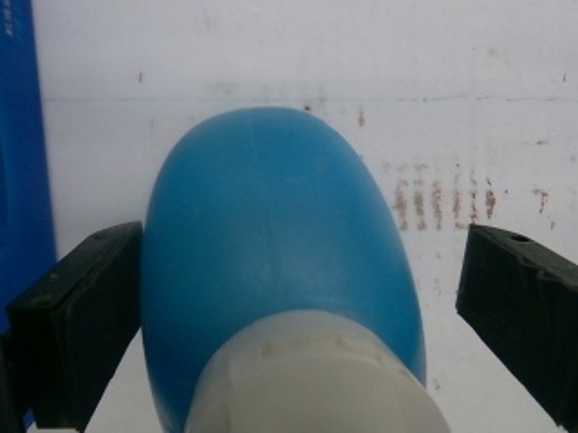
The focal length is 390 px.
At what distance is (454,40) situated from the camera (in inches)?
9.11

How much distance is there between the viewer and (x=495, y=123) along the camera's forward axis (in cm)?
24.1

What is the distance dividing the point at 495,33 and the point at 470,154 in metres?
0.07

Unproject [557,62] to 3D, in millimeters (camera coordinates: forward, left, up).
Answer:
(241, -158, 91)

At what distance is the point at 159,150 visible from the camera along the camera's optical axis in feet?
0.71

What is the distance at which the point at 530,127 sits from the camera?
9.59 inches

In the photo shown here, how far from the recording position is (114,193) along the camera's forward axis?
21.5 cm

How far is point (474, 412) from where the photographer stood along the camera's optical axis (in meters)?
0.26

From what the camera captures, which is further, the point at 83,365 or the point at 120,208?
the point at 120,208

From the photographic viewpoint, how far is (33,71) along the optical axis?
7.72 inches

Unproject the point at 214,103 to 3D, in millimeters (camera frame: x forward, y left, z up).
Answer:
(217, 42, 63)

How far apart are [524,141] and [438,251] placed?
8.4cm

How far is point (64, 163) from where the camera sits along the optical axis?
0.688 ft

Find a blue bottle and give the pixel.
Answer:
(279, 262)

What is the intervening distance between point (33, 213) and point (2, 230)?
0.094 ft

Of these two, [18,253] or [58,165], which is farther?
[58,165]

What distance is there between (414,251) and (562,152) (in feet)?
0.36

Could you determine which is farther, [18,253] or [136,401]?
[136,401]
